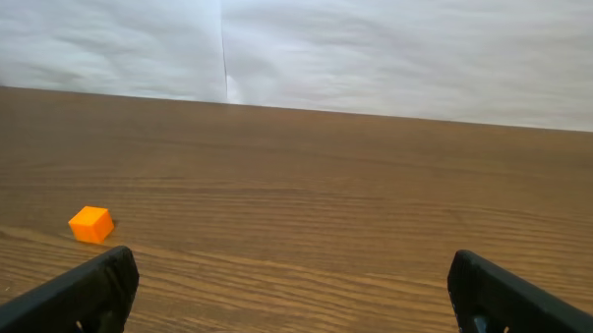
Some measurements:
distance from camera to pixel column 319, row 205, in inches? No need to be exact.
15 in
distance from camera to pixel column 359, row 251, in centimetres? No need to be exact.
33 cm
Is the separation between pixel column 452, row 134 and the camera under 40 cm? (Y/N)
N
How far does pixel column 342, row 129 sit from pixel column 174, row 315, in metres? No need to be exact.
0.40 m
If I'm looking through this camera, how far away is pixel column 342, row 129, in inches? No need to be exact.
22 in
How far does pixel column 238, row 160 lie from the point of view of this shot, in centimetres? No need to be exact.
47 cm
